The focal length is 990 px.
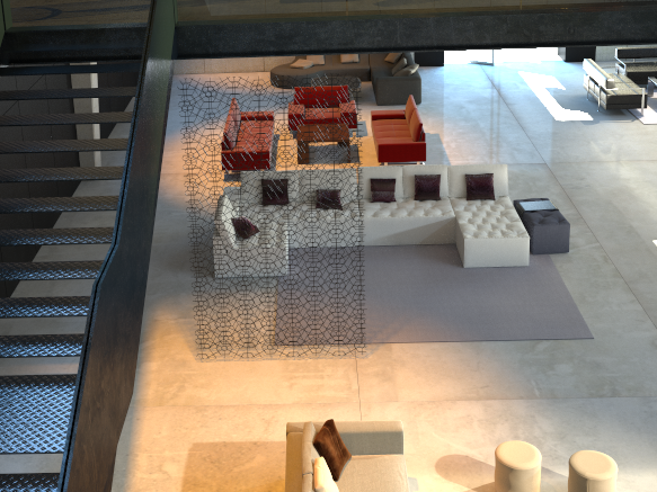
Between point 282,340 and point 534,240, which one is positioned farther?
point 534,240

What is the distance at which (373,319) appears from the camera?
12099 millimetres

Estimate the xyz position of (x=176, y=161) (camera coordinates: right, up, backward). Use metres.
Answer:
(-2.69, 1.49, -17.36)

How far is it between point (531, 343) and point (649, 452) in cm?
208

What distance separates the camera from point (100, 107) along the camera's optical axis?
18.0 m

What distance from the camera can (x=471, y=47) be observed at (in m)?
9.87

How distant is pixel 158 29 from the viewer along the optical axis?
28.4 feet

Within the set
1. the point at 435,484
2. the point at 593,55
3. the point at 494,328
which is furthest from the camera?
the point at 593,55

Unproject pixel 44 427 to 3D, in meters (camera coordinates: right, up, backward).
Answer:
(-1.93, -1.22, -6.89)

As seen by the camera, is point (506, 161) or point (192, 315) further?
point (506, 161)

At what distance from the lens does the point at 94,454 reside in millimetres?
6166

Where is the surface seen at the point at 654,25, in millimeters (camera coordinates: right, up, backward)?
(3275, 2216, -9879)

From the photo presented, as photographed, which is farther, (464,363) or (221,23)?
(464,363)

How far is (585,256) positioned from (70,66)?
745 cm

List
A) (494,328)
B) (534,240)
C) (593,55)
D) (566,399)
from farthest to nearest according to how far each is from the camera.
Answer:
(593,55)
(534,240)
(494,328)
(566,399)

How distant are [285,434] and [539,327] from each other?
138 inches

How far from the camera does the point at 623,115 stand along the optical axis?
19.1m

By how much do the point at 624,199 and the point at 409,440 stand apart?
23.0 feet

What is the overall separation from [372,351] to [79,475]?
5.96 m

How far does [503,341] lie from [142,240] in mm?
5225

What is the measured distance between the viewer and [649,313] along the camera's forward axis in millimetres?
12125

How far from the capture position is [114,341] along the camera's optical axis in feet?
22.2

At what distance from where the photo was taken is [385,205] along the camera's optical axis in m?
14.2
